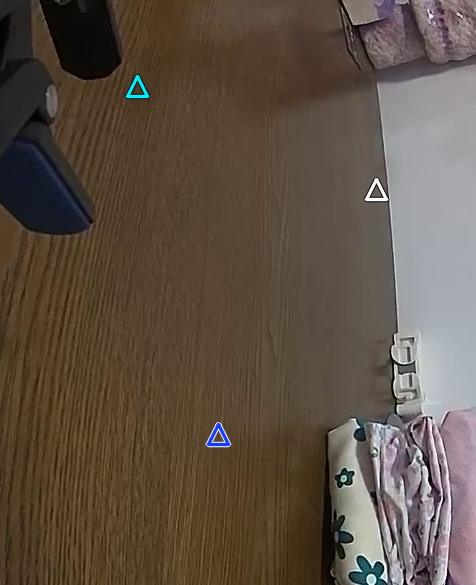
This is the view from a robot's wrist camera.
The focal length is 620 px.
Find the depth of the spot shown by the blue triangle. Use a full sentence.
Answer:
The estimated depth of the spot shown by the blue triangle from the camera is 0.323 m.
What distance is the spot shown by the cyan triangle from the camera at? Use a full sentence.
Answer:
The estimated depth of the spot shown by the cyan triangle from the camera is 0.319 m.
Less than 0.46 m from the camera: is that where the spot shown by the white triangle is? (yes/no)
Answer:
no
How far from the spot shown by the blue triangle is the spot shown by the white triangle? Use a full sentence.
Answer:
In the real scene, the spot shown by the white triangle and the spot shown by the blue triangle are separated by 0.544 m, point to point.
